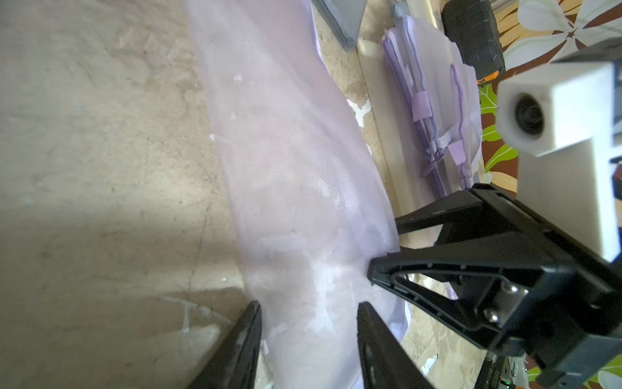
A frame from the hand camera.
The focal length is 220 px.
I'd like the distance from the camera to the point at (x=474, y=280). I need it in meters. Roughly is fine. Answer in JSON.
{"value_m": 0.12}

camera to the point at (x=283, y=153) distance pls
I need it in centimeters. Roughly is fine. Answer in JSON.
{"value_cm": 12}

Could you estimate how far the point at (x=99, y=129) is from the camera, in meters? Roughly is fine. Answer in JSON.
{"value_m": 0.07}

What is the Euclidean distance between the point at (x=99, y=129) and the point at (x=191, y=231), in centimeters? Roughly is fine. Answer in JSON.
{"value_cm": 4}

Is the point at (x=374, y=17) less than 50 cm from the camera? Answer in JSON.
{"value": true}

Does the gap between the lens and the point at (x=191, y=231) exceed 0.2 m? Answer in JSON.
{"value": false}

